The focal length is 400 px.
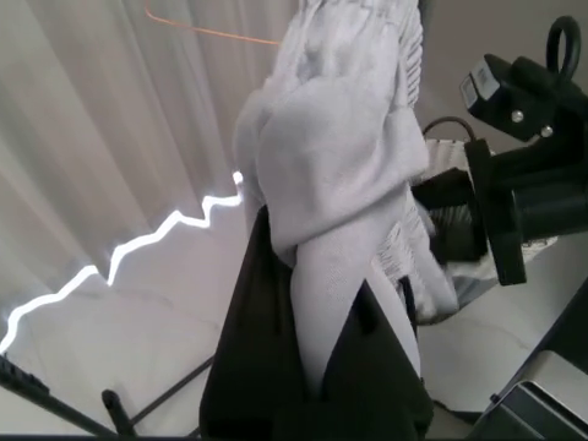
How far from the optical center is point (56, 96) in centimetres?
100.6

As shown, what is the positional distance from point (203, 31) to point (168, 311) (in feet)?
2.930

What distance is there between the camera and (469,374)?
3.744 ft

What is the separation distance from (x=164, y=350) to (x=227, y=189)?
0.677 metres

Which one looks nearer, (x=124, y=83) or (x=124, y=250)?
(x=124, y=83)

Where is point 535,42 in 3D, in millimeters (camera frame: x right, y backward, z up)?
(787, -1377, 584)

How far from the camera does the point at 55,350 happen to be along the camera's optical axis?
4.036ft

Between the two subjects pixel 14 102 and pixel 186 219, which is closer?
pixel 14 102

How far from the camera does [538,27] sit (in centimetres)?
135.7

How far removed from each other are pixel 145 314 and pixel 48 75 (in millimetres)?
782

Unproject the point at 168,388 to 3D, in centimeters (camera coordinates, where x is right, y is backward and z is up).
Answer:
(-36.9, -114.0, -49.7)

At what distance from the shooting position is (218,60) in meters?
1.284

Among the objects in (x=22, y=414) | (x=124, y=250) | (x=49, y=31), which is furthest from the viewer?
(x=124, y=250)

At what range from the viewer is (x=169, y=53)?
1146 mm

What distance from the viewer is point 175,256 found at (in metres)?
1.461

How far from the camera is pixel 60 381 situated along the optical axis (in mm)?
1165

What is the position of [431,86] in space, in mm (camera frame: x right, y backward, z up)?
(567, -1710, 556)

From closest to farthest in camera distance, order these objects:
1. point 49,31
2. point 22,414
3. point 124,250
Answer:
1. point 49,31
2. point 22,414
3. point 124,250

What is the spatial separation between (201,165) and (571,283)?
1274mm

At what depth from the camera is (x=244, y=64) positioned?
136.0 cm

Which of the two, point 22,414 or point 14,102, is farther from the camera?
point 22,414

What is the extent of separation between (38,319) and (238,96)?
1.050 meters

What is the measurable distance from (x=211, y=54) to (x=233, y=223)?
61.8 cm
